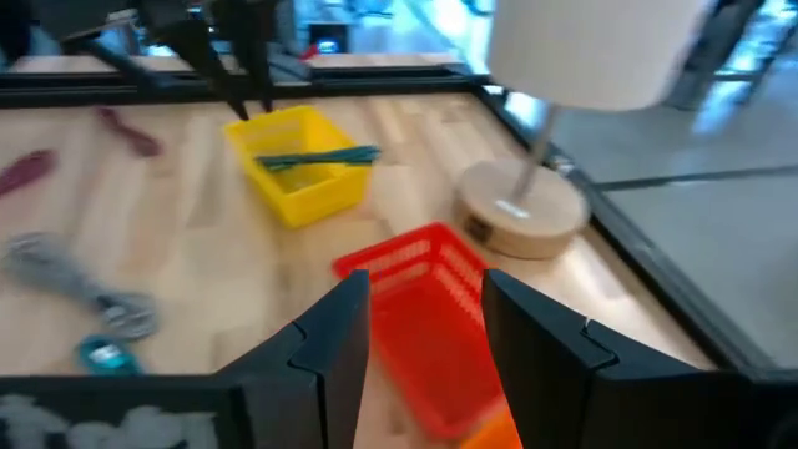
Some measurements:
From the wrist camera view, how far is the red basket seen at x=424, y=317 from the fingertips? Tell me briefly.
Answer:
The gap is 250 millimetres.
How far is the yellow basket seen at x=299, y=162 from where the fingertips are? Tell me briefly.
Answer:
Something like 380 millimetres.
